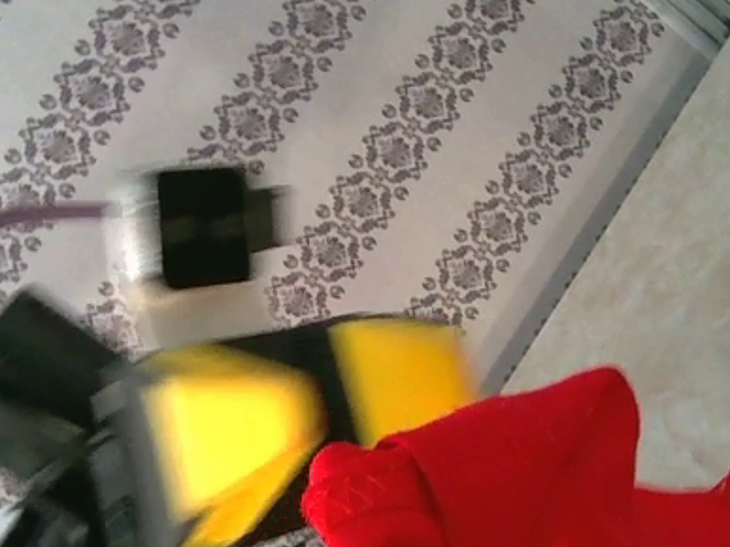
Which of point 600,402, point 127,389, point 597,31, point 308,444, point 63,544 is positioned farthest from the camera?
point 597,31

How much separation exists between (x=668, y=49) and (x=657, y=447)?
50.1cm

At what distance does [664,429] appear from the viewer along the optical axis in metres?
0.479

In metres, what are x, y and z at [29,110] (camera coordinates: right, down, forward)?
(-0.309, -0.149, 0.684)

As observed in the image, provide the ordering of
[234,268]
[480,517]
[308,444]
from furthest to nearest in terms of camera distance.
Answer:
[234,268] > [308,444] > [480,517]

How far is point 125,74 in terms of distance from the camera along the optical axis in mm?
700

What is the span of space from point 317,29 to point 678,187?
1.198 feet

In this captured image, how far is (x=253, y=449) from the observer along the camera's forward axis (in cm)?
17.1

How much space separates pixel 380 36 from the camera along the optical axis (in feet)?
2.453

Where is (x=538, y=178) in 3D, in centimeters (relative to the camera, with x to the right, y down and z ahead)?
(18.1, -9.9, 79.2)

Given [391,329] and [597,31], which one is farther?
[597,31]

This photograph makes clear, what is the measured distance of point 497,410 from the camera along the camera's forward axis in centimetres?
10.7

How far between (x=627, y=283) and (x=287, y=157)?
0.338m

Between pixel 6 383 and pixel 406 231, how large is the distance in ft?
1.720

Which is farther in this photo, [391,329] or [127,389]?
[391,329]

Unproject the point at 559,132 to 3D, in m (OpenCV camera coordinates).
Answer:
(0.203, -0.146, 0.793)

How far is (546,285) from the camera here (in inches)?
31.53

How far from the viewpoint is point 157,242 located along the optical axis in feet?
0.798

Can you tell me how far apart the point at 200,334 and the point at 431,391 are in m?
0.089

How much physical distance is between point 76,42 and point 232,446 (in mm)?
622

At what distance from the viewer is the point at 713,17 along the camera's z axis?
78.8cm

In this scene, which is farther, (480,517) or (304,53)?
(304,53)

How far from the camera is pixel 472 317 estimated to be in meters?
0.789
